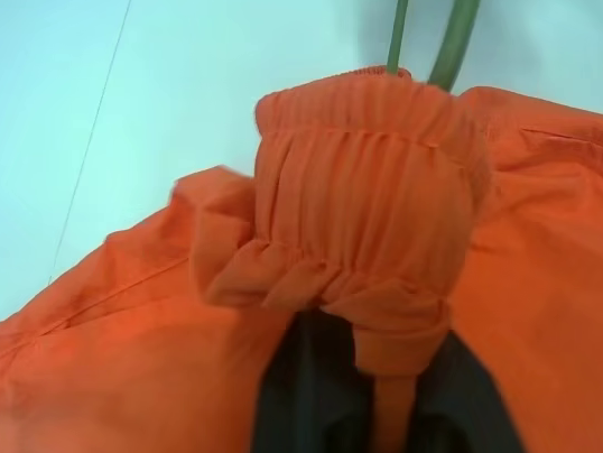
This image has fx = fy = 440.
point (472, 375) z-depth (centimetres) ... 5.9
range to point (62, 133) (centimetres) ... 31.4
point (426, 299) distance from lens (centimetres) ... 6.1
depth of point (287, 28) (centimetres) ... 30.0
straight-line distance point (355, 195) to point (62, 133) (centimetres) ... 31.0
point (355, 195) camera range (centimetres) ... 6.3
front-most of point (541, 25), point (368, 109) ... point (368, 109)
